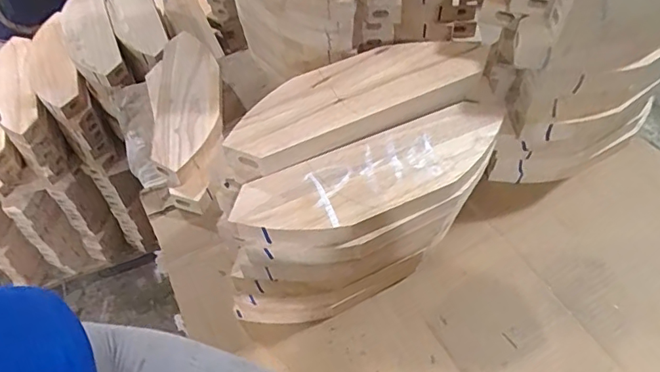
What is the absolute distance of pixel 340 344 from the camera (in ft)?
2.023

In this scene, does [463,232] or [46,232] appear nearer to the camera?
[463,232]

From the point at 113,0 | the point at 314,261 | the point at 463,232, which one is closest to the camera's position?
the point at 314,261

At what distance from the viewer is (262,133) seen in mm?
545

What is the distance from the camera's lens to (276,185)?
1.774 feet

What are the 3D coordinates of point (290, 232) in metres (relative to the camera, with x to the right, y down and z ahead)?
(-0.039, 0.047, 0.510)

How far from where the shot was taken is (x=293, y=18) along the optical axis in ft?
2.573

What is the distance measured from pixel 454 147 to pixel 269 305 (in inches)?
11.18

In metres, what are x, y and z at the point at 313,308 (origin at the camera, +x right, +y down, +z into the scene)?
(-0.019, 0.147, 0.611)

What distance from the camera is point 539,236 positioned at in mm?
707

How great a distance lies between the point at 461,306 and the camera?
2.091 feet

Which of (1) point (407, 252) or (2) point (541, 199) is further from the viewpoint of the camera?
(2) point (541, 199)

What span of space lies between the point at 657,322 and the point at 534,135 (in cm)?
27.8

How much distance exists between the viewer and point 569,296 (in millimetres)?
653

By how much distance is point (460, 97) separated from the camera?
61.0cm

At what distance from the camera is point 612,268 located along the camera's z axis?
681 millimetres

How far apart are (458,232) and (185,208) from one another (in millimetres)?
386

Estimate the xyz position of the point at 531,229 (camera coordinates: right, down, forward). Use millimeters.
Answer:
(283, 61, 712)

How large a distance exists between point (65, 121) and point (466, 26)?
0.840 metres

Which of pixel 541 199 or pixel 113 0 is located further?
pixel 113 0

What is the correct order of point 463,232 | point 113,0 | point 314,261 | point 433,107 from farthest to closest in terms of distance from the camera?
point 113,0, point 463,232, point 433,107, point 314,261

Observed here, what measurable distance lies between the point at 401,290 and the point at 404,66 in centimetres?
28.1

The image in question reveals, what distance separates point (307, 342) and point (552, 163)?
1.408ft
